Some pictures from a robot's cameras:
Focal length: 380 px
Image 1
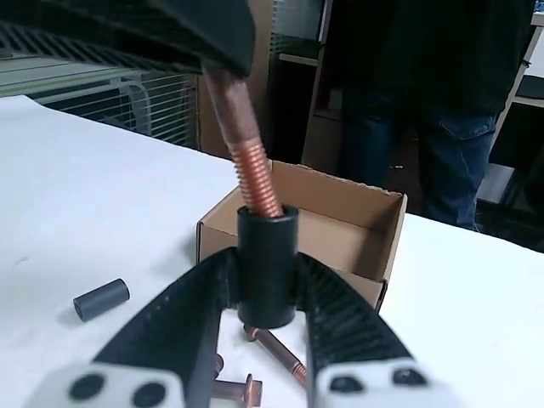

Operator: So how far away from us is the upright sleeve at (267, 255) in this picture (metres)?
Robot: Approx. 0.121 m
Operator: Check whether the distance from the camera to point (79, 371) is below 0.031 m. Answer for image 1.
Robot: No
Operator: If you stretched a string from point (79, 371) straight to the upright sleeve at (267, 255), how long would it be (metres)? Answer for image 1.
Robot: Approx. 0.059 m
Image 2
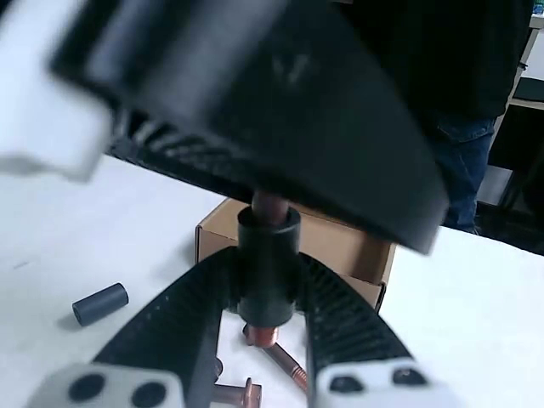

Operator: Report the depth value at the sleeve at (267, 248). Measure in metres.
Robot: Approx. 0.119 m
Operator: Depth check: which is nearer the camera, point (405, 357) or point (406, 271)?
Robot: Point (405, 357)
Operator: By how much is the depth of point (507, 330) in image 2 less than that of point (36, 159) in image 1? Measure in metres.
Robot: 0.143 m
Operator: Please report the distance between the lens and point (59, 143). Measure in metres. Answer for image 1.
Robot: Approx. 0.501 m
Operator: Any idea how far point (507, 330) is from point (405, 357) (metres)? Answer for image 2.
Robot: Approx. 0.282 m
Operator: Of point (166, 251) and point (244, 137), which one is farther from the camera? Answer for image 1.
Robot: Point (166, 251)
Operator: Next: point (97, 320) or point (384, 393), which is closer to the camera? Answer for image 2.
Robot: Point (384, 393)
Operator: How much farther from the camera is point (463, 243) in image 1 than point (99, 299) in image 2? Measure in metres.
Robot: 0.147 m
